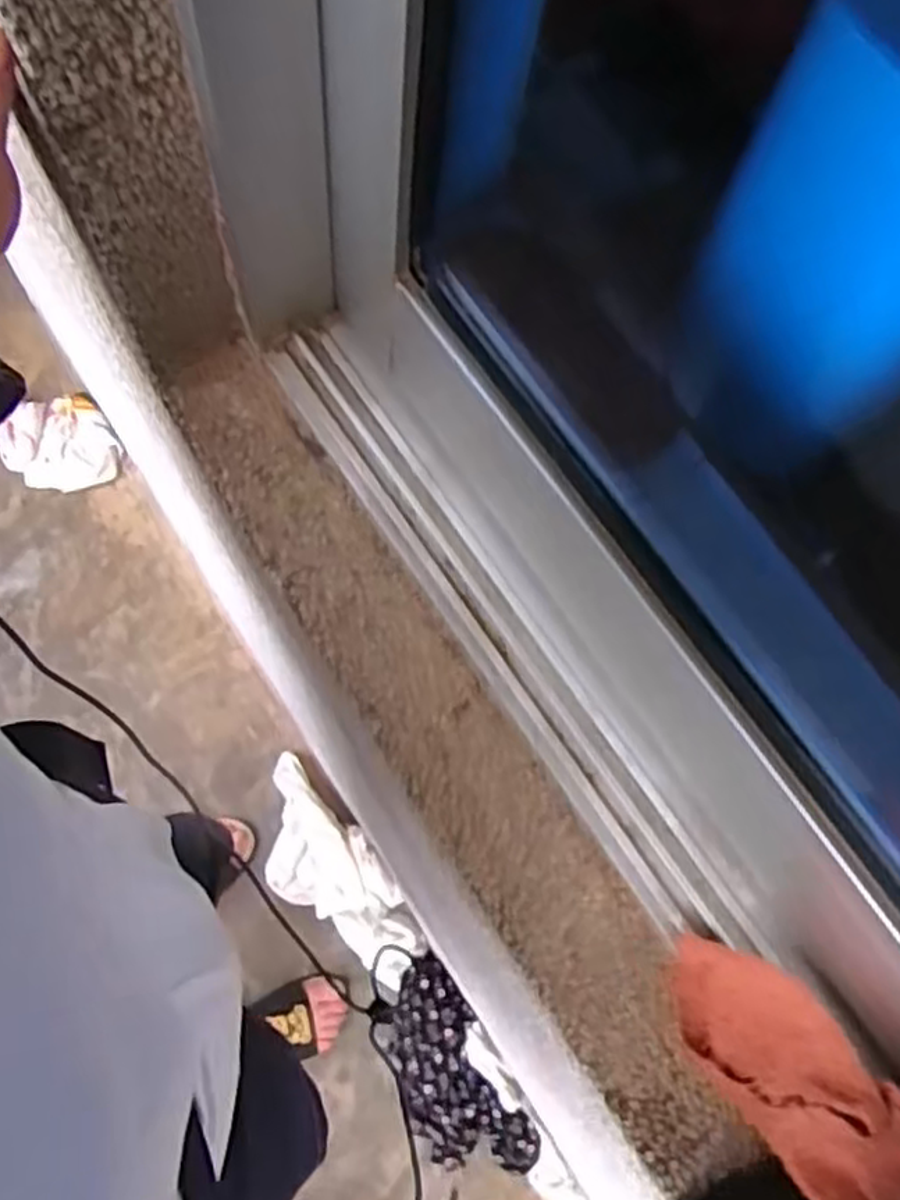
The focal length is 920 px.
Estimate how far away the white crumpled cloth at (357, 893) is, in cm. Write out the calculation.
Edge pixels: (274, 769), (428, 949)
Actual size ≈ 33.1 cm
Size in the image = √((428 - 274)² + (949 - 769)²) = 237 px
Distance = focal length · actual size / size in the image = 920 · 33.1 / 237 = 128.5 cm
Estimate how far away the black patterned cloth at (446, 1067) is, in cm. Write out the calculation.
Edge pixels: (412, 961), (528, 1174)
Actual size ≈ 32.4 cm
Size in the image = √((528 - 412)² + (1174 - 961)²) = 243 px
Distance = focal length · actual size / size in the image = 920 · 32.4 / 243 = 122.7 cm
